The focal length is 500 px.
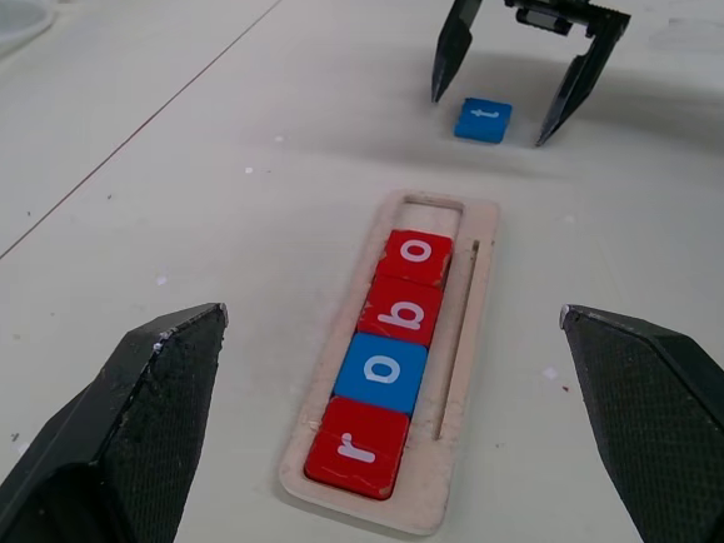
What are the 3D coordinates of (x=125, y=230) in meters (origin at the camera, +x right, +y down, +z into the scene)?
(-0.124, -0.021, 0.253)

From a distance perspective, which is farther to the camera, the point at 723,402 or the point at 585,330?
the point at 585,330

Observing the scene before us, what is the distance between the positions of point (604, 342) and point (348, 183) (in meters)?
0.20

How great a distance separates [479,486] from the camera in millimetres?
165

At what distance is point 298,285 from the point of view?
0.23 meters

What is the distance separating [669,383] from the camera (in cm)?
7.0

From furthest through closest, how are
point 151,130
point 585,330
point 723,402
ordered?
point 151,130 > point 585,330 > point 723,402

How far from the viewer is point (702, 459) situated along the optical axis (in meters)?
0.06

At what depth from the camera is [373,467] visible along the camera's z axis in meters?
0.17

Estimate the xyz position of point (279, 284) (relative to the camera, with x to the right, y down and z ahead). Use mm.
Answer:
(-38, 6, 226)

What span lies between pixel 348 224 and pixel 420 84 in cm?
14.6

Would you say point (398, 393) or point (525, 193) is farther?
point (525, 193)

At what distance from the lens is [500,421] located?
7.12 inches

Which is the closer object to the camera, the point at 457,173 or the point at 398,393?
the point at 398,393

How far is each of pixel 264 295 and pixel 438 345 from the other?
8.0 cm

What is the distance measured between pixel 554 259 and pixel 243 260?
5.83 inches

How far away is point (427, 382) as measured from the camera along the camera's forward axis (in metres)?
0.19

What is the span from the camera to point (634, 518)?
77 mm

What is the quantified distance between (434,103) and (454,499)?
0.25 m

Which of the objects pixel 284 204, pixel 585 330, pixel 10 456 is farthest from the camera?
pixel 284 204

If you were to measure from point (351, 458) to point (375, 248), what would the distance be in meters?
0.10

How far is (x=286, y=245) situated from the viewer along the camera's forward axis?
24.2 centimetres

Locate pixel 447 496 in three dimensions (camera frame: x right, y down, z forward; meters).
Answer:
(0.028, 0.075, 0.162)
